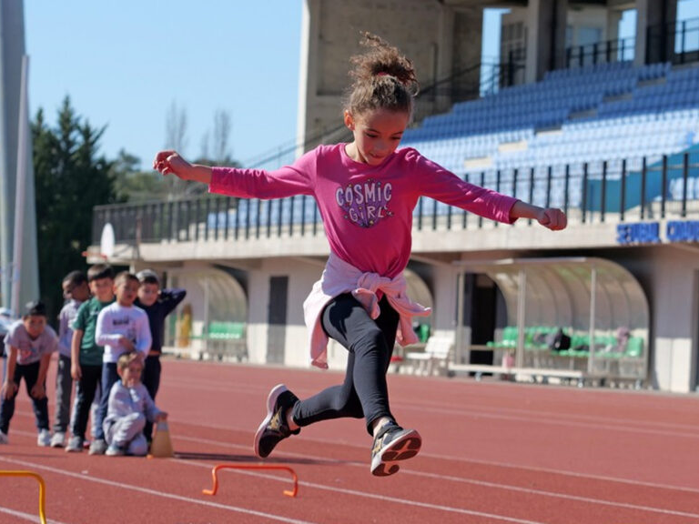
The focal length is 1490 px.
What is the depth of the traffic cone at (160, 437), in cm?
1442.2
